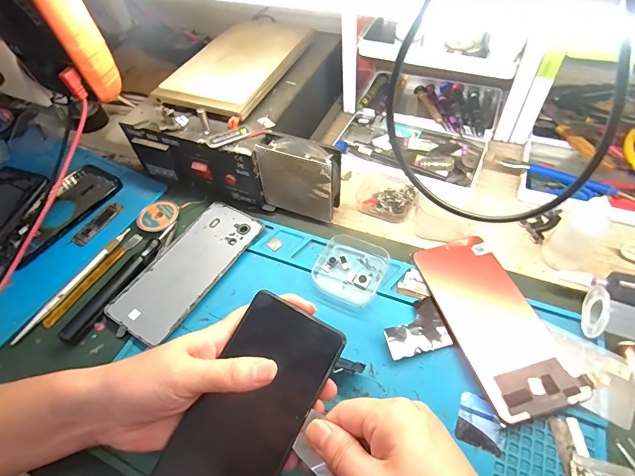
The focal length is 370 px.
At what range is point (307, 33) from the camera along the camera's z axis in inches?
18.11

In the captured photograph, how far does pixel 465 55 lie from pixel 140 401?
0.46m

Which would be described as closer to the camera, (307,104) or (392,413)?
(392,413)

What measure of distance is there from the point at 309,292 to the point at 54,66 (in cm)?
30.0

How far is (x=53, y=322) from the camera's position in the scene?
1.168 feet

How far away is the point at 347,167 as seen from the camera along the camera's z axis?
45.8 cm

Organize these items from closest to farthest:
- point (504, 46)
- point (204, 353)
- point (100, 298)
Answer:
point (204, 353) → point (100, 298) → point (504, 46)

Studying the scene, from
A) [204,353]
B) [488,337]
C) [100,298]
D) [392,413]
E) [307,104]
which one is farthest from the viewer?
[307,104]

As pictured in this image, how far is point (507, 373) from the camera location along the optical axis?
0.929 ft

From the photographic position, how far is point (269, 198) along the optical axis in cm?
40.6

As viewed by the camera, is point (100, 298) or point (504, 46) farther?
point (504, 46)

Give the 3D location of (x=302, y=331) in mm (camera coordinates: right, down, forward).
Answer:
(-11, 69, 269)

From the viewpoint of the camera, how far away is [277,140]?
0.37 meters

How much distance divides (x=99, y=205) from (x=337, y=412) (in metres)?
0.37

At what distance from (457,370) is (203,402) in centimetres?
19.9

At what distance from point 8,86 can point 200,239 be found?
266mm

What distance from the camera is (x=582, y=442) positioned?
0.26 metres

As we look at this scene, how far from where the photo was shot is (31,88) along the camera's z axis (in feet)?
1.35

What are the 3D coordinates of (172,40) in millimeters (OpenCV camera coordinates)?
(-249, -338, 626)

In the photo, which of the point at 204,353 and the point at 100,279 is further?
the point at 100,279

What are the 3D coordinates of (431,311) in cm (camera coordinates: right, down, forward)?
(10.2, 6.6, 32.7)

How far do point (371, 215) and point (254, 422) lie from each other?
24.2cm

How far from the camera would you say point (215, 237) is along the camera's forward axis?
1.290 feet
